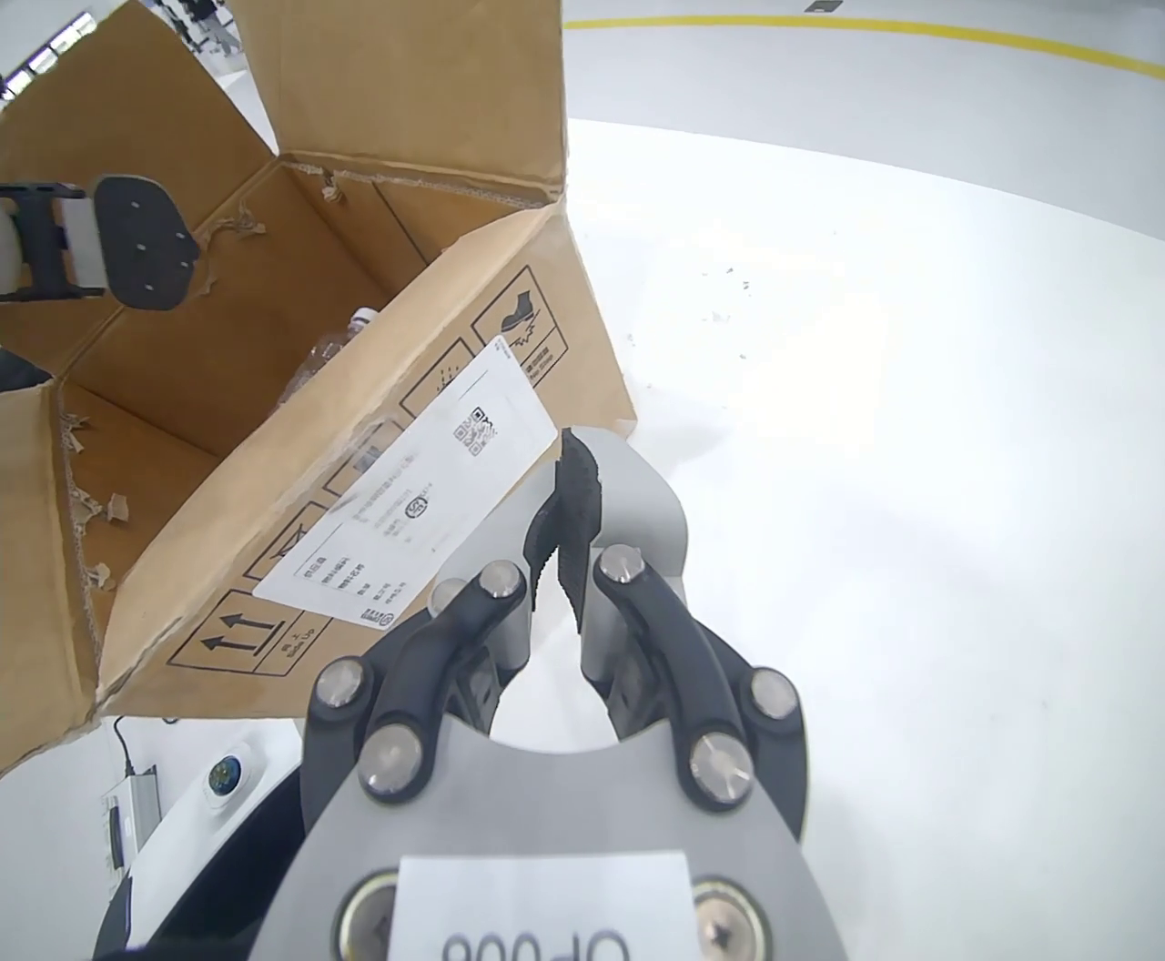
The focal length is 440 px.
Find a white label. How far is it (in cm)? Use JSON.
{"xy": [386, 539], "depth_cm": 17.6}
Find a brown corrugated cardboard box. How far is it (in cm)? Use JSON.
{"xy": [131, 595], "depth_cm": 16.1}
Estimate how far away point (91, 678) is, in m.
0.133
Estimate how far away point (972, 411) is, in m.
0.223
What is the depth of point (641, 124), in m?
1.536
